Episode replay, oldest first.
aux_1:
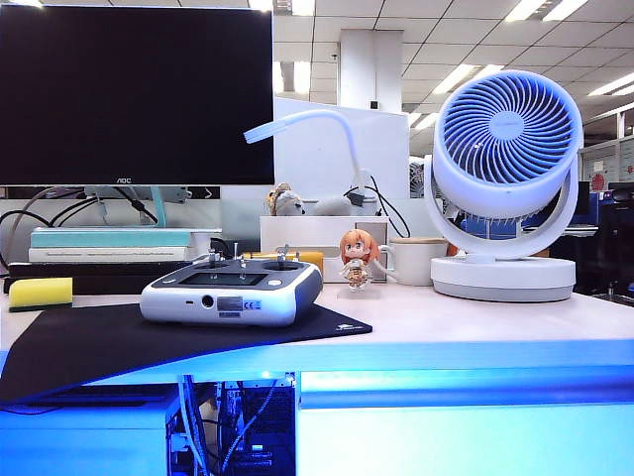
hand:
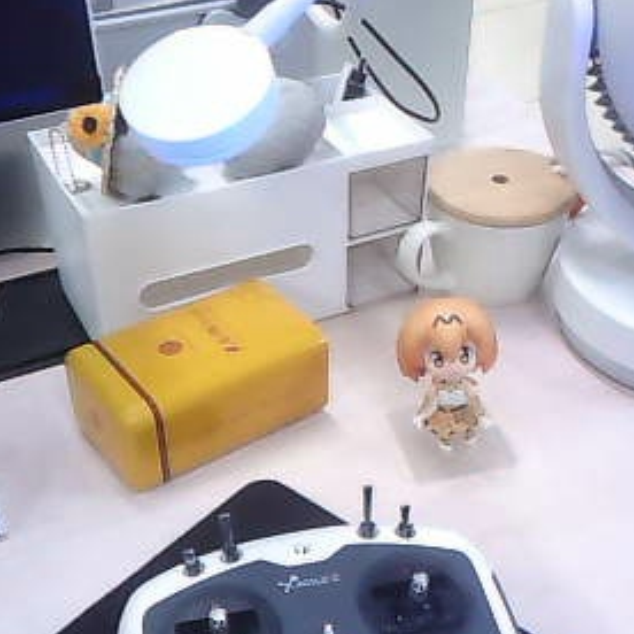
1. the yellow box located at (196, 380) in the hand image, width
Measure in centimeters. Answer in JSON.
{"estimate_cm": 9.2}
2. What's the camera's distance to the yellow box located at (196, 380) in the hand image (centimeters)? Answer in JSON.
{"estimate_cm": 58.4}
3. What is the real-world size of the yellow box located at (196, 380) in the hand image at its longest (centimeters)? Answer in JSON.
{"estimate_cm": 15.3}
